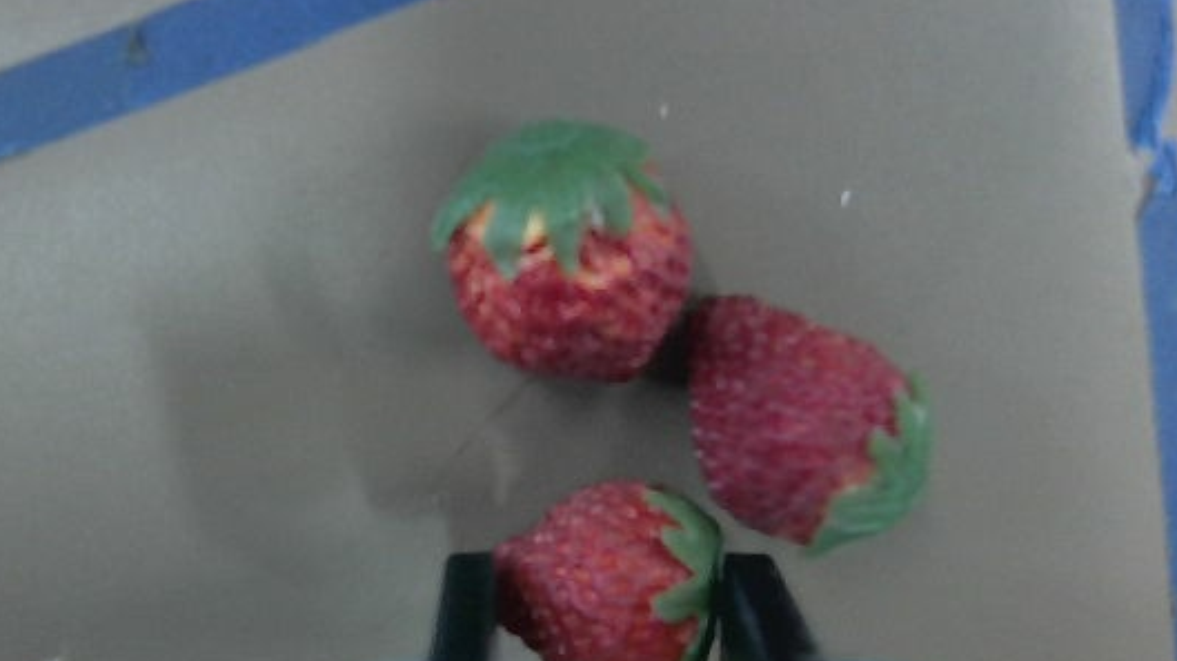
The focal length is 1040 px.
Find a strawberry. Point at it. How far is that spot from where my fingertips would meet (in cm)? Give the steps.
Where the fingertips would meet: pixel (612, 619), depth ~ 15.9 cm
Strawberry: pixel (561, 237), depth ~ 12.2 cm
Forward = object depth - fingertip depth = 12.2 - 15.9 = -3.7 cm
Right of the fingertips ~ -0.9 cm
Down from the fingertips ~ -5.4 cm
Distance = sqrt(forward**2 + right**2 + down**2) = sqrt((-3.7)**2 + (-0.9)**2 + (-5.4)**2) = 6.6 cm
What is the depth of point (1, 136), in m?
0.129
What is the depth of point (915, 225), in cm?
16.1
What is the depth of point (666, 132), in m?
0.148
